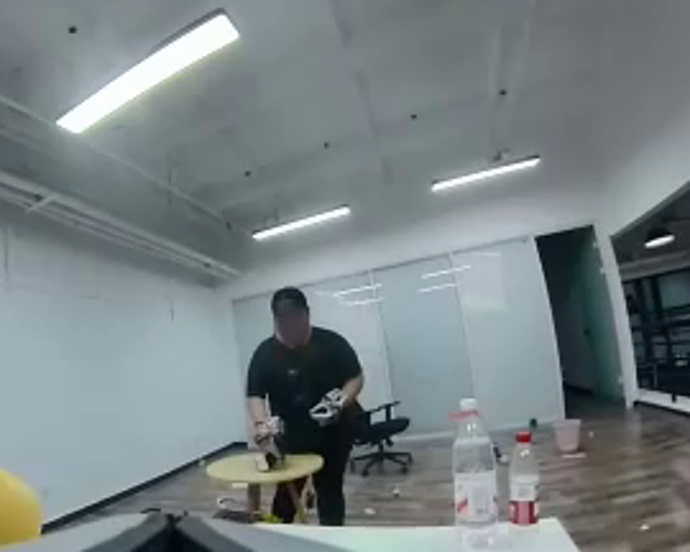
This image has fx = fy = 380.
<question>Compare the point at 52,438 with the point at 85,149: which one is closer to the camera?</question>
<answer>point at 52,438</answer>
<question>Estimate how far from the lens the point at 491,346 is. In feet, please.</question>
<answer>17.4</answer>
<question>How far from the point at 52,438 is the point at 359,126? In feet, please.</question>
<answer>15.1</answer>
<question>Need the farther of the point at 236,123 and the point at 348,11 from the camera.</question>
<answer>point at 236,123</answer>
